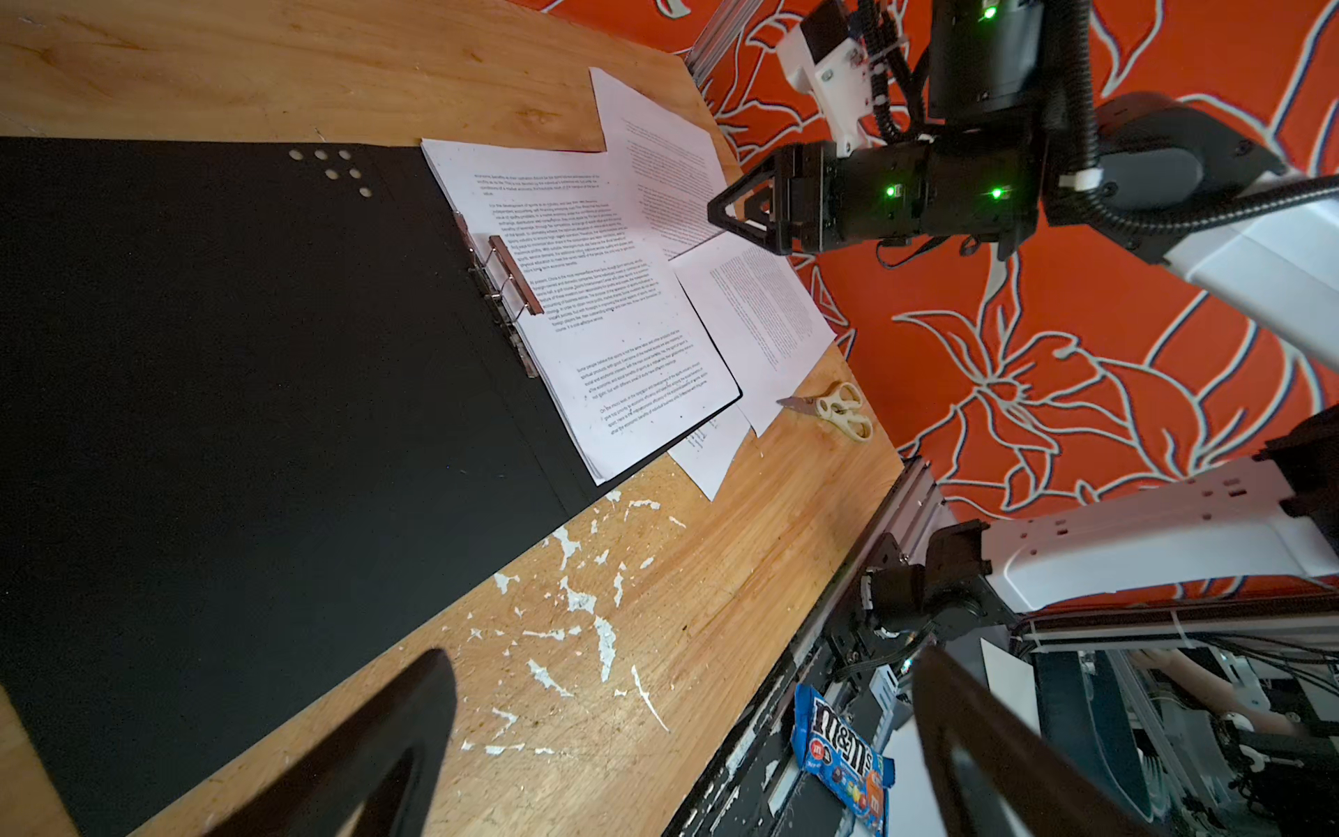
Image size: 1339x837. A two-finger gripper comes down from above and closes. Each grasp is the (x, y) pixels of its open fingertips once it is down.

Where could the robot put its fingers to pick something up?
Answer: [[472, 240], [540, 335]]

